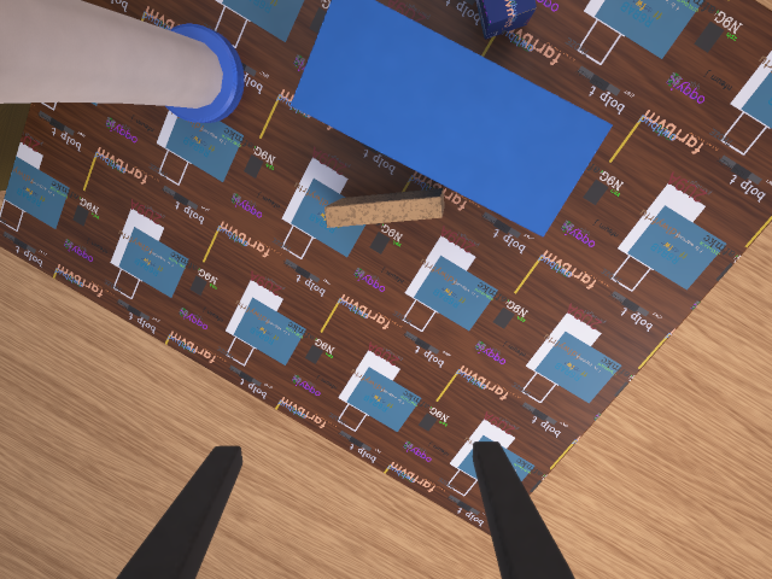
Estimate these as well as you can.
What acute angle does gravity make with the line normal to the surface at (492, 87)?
0°
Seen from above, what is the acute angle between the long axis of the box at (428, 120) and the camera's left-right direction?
26°
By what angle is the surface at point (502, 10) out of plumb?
90°
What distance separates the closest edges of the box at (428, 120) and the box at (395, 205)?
11 millimeters
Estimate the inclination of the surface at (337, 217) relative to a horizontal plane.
0°
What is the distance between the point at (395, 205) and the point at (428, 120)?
78 millimeters
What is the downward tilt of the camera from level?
71°
